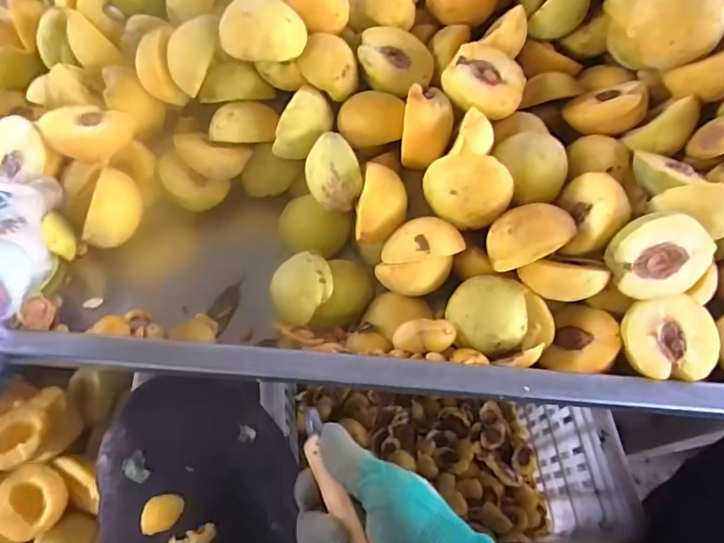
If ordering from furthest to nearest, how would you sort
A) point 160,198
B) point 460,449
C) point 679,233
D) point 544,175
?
1. point 460,449
2. point 160,198
3. point 544,175
4. point 679,233

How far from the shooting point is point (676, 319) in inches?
14.60

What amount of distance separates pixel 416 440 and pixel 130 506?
0.446 meters

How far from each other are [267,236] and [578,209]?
28.4 cm

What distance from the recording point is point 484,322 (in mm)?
377

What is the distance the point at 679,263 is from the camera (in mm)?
353

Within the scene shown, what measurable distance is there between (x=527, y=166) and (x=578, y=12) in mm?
186

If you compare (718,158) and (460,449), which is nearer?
(718,158)

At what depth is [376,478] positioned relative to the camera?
29.1 centimetres

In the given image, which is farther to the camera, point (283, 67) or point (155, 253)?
point (155, 253)

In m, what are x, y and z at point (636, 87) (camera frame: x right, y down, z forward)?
(0.232, -0.156, 0.426)

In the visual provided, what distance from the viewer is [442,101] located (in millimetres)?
409

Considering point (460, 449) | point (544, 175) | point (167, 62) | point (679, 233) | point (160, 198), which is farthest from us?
point (460, 449)

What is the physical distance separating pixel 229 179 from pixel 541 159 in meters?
0.277

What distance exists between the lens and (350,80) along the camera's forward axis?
0.437 metres

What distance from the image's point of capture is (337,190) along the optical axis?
41.9 centimetres

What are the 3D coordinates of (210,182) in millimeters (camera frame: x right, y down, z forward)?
(-142, -84, 471)

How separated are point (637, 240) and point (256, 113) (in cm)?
32.7

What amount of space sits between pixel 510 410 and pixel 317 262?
0.466 m

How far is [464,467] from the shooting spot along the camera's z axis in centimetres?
68.6

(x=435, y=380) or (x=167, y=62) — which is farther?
(x=167, y=62)

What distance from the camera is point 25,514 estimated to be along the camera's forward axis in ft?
1.620

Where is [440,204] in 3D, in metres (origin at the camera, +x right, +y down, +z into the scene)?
(0.060, -0.052, 0.387)
